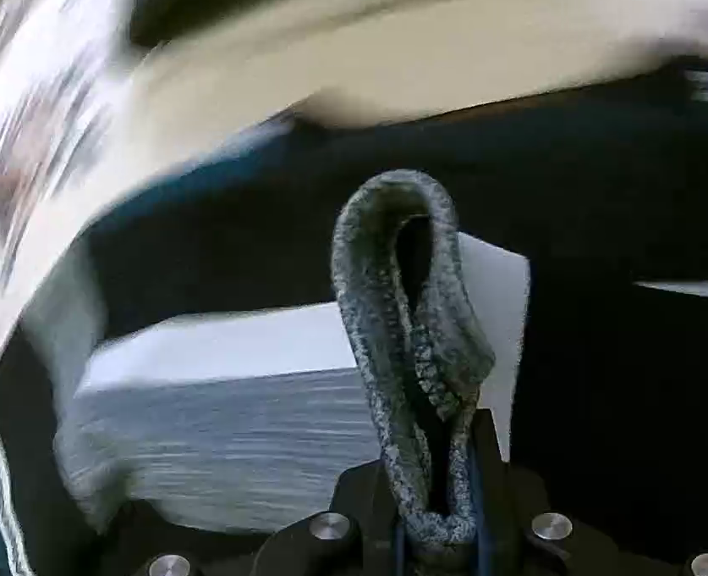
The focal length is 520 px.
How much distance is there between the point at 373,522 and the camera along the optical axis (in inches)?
3.38

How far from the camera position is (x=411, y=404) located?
10.0cm

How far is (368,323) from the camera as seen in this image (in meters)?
0.102

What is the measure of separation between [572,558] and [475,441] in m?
0.033

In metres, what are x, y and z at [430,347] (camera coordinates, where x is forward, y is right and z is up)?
(0.102, 0.015, -0.012)

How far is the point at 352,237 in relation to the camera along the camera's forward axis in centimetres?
10.6

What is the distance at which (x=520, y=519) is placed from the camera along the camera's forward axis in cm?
7.8

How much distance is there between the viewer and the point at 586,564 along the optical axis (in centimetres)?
6.5

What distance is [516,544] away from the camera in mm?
73

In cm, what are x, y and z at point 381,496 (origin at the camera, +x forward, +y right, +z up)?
(9.1, 0.4, -3.8)

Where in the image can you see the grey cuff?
[418,325]

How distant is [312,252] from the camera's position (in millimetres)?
171
